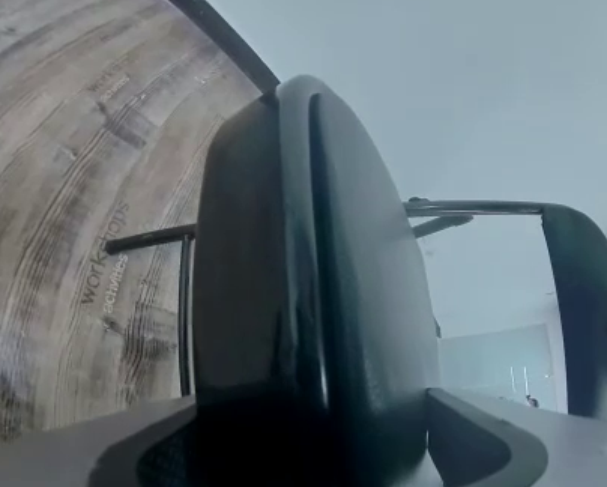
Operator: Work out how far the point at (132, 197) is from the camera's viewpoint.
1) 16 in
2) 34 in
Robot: 1
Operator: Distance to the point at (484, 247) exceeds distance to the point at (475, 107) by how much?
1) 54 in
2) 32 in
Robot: 2
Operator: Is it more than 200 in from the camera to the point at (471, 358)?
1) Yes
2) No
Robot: 2
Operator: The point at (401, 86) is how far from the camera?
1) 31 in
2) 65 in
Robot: 1
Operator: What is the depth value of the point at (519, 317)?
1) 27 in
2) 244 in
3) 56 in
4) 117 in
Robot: 4
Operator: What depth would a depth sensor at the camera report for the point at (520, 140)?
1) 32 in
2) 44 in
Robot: 1
